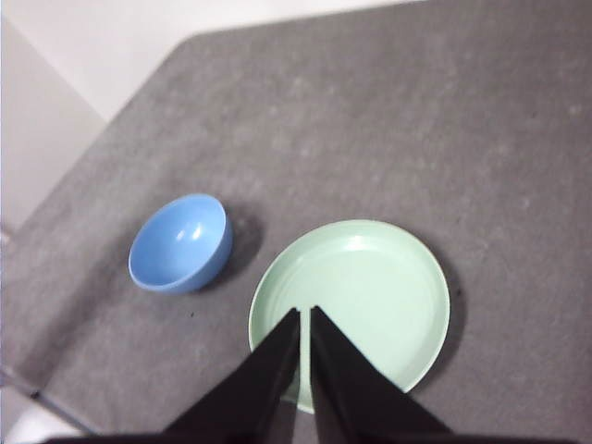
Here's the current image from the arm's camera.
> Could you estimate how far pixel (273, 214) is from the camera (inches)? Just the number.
21.4
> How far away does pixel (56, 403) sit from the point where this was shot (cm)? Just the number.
49.4
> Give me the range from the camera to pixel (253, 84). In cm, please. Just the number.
74.9
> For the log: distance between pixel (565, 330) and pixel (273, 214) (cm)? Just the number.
33.9
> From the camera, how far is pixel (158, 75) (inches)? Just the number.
36.3
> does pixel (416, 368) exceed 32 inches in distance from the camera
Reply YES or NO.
NO
